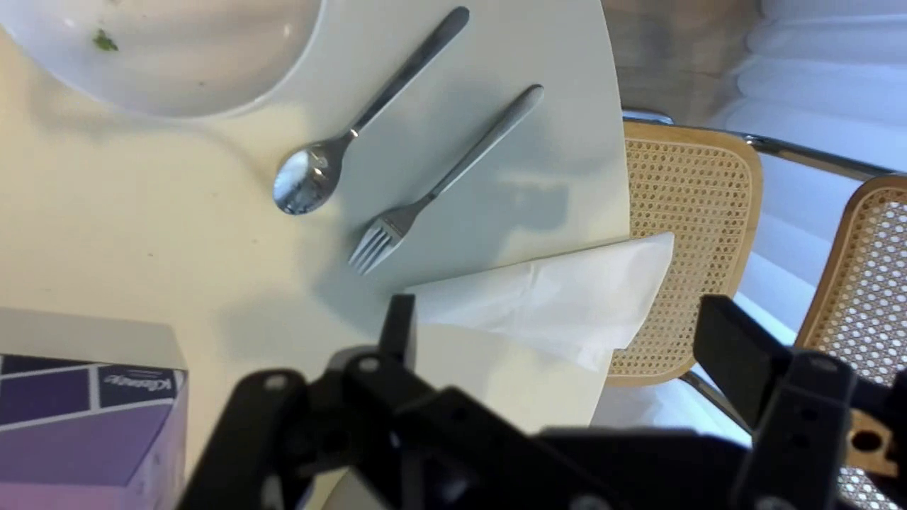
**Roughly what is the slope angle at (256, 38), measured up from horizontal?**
21 deg

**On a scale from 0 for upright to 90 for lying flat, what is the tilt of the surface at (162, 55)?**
74 deg

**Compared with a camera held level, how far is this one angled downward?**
65 deg

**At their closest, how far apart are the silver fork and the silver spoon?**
0.038 m

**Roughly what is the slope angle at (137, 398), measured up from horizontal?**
89 deg

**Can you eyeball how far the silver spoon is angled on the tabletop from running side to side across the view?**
38 deg

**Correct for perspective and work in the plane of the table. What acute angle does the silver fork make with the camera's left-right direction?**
44 deg

